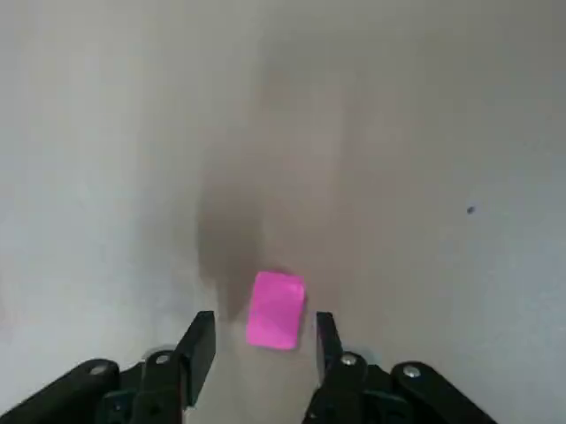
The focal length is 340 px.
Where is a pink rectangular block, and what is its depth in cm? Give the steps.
Position in the image: (278, 298)
Endpoints: (269, 347), (282, 273)
Apparent size = sqrt((282 - 269)^2 + (347 - 273)^2) = 75 px
Actual size ≈ 3.5 cm
Distance from the camera = focal length * actual size / apparent size = 340 * 3.5 / 75 = 15.9 cm
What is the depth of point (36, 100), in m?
0.154
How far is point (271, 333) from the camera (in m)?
0.159
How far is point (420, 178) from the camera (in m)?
0.155
